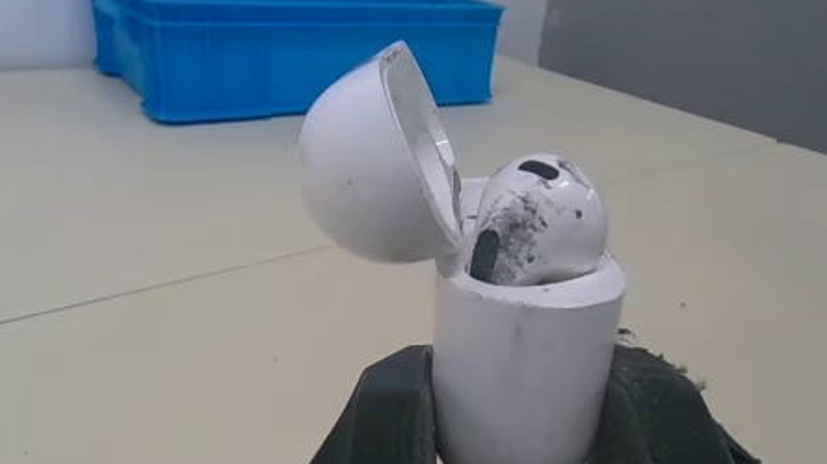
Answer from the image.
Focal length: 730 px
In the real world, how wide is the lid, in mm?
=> About 17 mm
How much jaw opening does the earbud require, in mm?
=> About 13 mm
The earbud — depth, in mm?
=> About 72 mm
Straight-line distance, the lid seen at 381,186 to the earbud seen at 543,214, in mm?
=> About 16 mm
